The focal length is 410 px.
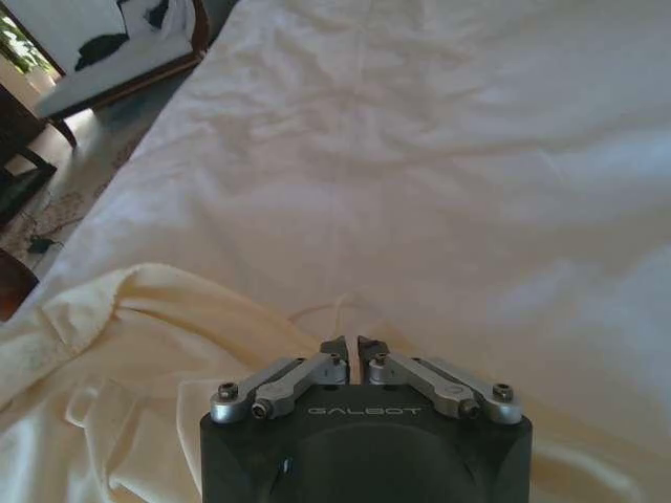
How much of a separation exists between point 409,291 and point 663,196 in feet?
0.549

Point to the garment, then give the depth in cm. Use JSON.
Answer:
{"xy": [158, 346], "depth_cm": 33.7}

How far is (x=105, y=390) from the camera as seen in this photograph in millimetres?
260

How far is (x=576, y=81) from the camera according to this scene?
1.141 feet

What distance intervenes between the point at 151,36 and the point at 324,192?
3297 millimetres

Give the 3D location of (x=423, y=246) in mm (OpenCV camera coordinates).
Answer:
(69, -6, 307)

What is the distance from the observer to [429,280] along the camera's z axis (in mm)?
286

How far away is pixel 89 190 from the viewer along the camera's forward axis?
252.2 centimetres

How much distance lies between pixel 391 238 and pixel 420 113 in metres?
0.161

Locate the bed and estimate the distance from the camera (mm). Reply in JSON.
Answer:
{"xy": [420, 158], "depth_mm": 369}

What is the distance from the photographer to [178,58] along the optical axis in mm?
2660

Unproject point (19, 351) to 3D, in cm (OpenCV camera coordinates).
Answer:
(-28.1, 8.7, 36.7)

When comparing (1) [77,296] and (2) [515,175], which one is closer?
(2) [515,175]

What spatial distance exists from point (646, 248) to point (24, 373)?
0.472m

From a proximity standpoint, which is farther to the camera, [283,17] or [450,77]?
[283,17]

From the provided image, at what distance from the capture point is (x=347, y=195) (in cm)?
37.3

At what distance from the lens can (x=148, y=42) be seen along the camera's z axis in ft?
9.523

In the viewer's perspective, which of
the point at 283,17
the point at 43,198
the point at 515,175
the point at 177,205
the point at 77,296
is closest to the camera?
the point at 515,175

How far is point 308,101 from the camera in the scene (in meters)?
0.526
